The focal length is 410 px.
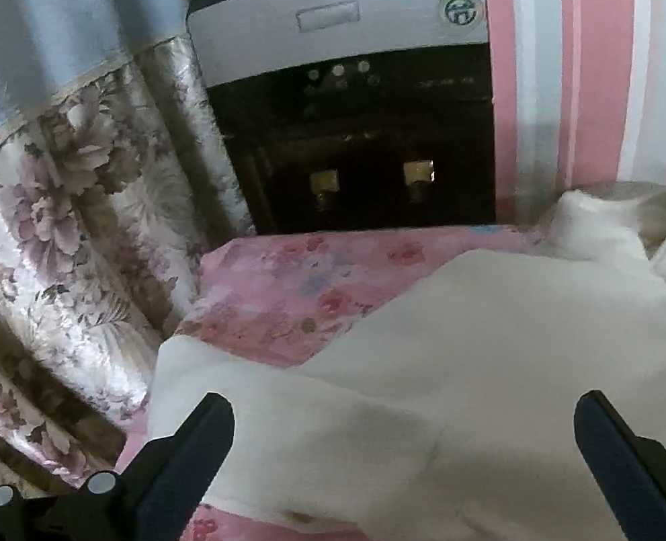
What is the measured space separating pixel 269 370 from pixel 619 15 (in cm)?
80.4

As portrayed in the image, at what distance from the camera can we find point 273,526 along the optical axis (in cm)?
23.3

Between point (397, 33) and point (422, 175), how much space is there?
0.712ft

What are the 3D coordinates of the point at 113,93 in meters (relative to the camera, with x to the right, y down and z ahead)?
(-0.289, -0.224, 0.448)

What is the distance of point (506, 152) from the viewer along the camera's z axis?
2.554ft

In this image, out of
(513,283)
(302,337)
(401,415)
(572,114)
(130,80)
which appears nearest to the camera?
(401,415)

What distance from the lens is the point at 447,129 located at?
1.562 feet

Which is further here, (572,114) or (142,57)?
(572,114)

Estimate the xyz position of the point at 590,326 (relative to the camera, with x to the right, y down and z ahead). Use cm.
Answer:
(17.0, 3.7, 23.7)

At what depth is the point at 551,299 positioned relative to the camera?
0.875ft

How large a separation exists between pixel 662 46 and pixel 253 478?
910mm

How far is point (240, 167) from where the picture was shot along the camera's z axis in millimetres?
548

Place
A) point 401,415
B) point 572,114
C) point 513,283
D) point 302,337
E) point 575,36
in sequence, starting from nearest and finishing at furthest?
1. point 401,415
2. point 513,283
3. point 302,337
4. point 575,36
5. point 572,114

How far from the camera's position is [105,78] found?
431 mm

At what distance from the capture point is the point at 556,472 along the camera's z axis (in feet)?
0.555

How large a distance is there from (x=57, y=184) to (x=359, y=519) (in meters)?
0.399

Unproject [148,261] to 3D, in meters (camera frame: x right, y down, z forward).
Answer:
(-0.254, -0.013, 0.531)

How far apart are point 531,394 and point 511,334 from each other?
0.171ft

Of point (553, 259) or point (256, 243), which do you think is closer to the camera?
point (553, 259)

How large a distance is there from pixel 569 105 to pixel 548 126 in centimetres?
6.4

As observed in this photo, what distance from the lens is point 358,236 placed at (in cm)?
44.2

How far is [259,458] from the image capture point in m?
0.219

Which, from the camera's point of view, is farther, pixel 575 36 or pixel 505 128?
pixel 505 128
